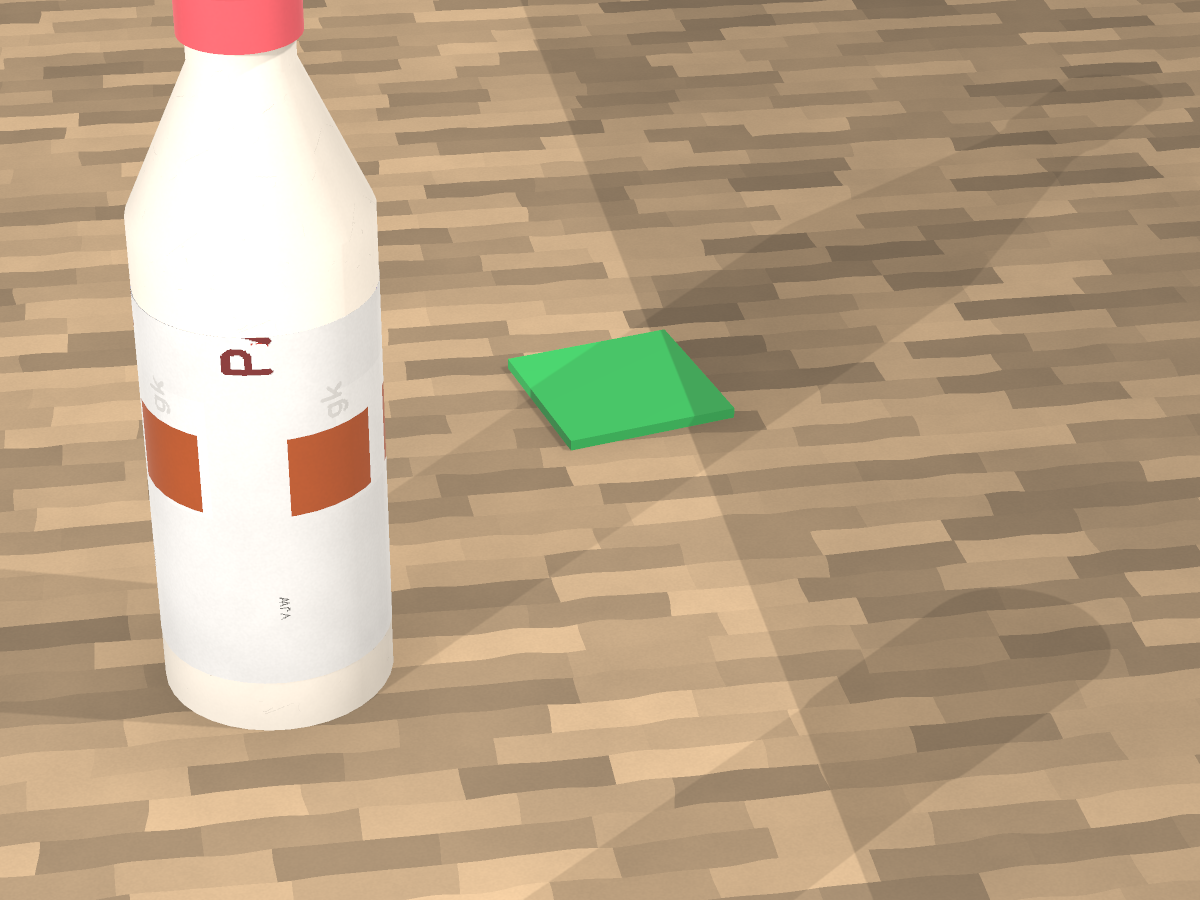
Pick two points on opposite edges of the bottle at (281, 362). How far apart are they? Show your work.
Actual span: about 5.9 cm
Edges: (138, 369), (382, 358)
Apparent span = sqrt((382 - 138)^2 + (369 - 358)^2) = 244 px
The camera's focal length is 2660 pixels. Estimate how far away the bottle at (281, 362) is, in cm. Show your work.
Distance from the camera = focal length * actual span / apparent span = 2660 * 5.9 / 244 = 64.3 cm
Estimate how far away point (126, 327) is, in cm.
87.1
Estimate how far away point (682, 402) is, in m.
0.826
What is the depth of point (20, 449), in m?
0.804
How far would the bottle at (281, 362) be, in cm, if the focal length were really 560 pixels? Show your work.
Distance from the camera = focal length * actual span / apparent span = 560 * 5.9 / 244 = 13.5 cm
